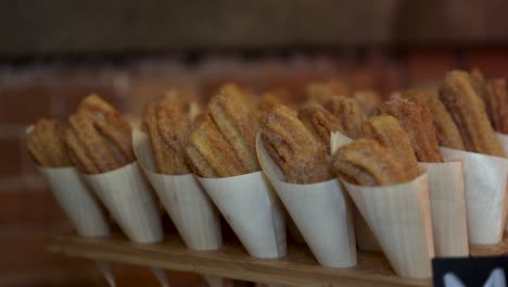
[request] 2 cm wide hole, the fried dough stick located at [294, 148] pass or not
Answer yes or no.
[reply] No.
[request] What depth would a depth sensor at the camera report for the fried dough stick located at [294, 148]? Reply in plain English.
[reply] Relative to the camera, the fried dough stick located at [294, 148] sits at a depth of 81 cm.
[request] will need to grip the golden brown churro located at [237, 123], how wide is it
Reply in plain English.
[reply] The golden brown churro located at [237, 123] measures 3 cm across.
